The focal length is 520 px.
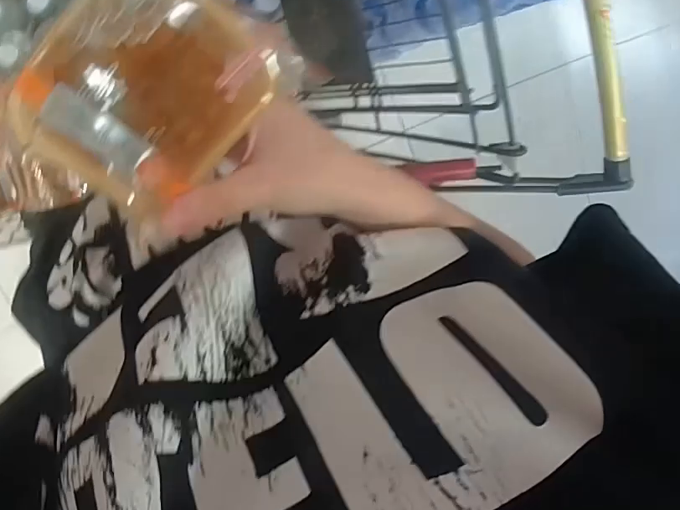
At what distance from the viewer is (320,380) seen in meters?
0.234

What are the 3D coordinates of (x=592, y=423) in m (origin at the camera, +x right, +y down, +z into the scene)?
(0.100, 0.063, 0.177)

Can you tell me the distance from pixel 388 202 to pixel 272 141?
0.073 metres

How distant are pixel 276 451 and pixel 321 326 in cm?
6.7

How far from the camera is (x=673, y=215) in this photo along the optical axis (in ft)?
6.655

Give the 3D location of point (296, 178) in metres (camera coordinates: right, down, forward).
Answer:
(-0.021, -0.037, 0.248)

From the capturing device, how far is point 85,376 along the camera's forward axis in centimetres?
23.4

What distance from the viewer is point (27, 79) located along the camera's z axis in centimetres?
17.0

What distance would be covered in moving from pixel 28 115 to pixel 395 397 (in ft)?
0.632

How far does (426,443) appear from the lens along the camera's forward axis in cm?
19.4

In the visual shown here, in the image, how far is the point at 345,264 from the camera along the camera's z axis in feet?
0.921

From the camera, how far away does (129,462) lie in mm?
181

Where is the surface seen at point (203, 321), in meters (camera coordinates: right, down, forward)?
(-0.067, 0.033, 0.249)

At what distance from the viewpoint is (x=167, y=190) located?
0.214 meters

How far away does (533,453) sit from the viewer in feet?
0.580
